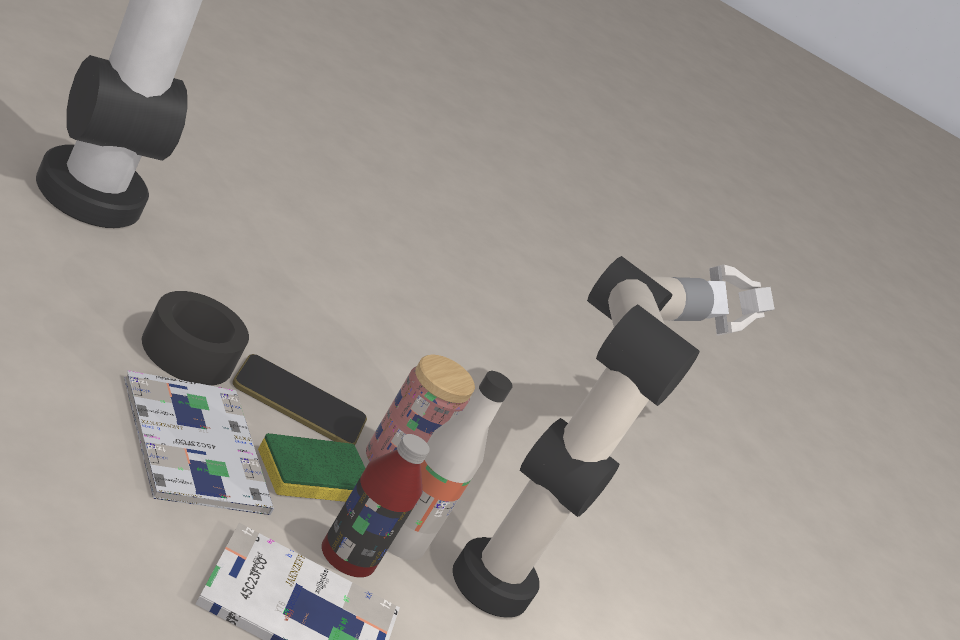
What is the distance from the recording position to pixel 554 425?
160.3 cm

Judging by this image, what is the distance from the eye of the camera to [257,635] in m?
1.462

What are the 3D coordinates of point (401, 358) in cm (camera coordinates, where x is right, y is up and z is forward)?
(-10.1, -5.0, 200.5)

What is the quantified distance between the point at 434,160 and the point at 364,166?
186 mm

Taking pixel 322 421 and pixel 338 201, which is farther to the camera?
pixel 338 201

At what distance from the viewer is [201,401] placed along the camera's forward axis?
1.701 m

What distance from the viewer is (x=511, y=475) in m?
1.906

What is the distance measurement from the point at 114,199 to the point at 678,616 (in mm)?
847

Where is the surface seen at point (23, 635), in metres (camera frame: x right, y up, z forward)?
(-0.389, -0.269, 1.326)

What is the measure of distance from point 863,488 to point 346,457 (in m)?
0.973

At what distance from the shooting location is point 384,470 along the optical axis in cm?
155.5

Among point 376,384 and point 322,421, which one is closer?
point 322,421

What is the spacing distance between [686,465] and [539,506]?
1.890 ft

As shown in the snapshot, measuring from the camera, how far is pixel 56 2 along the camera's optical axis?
2361 mm

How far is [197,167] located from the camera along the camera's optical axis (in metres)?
2.155

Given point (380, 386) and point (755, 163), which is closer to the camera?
point (380, 386)

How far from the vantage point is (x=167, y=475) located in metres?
1.572
